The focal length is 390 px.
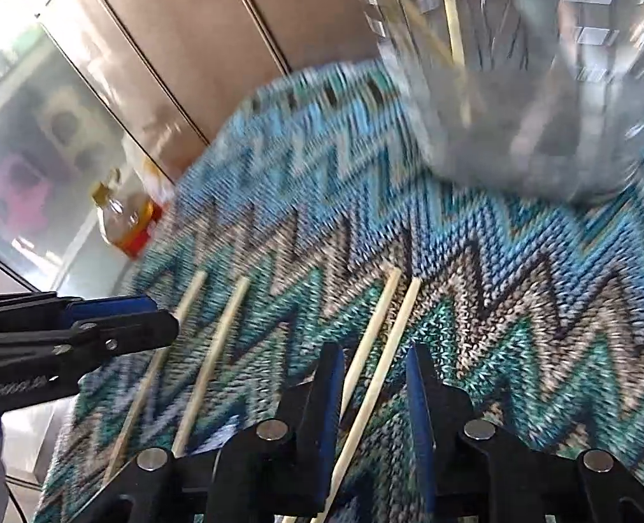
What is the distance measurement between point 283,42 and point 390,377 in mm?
366

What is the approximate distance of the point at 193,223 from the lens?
32.6cm

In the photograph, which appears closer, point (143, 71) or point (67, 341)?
point (67, 341)

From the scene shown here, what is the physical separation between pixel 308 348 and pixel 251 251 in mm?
94

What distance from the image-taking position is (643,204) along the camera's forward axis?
0.563 ft

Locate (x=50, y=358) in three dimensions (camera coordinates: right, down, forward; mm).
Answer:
(-104, 36, 119)

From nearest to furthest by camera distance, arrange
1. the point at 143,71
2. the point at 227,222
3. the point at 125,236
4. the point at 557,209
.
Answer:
the point at 557,209
the point at 227,222
the point at 143,71
the point at 125,236

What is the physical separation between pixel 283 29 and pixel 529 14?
312 mm

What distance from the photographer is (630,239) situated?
0.168 meters

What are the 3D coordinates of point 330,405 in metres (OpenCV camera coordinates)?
(0.001, 0.035, 0.091)

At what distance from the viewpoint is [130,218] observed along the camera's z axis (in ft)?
2.740

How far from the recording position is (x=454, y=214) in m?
0.229

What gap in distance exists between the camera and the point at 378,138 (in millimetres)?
292

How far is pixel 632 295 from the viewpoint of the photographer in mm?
155

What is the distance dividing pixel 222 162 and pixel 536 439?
330 millimetres

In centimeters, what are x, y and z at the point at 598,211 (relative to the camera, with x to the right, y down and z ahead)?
(15.9, -2.9, 18.6)

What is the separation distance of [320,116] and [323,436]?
30.8 cm

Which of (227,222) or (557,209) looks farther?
(227,222)

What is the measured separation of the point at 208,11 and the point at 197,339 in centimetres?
36.6

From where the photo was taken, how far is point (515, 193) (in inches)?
8.37

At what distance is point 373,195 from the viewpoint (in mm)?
264

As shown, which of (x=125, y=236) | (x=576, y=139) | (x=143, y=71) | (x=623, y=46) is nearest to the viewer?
(x=623, y=46)

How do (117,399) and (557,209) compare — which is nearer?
(557,209)
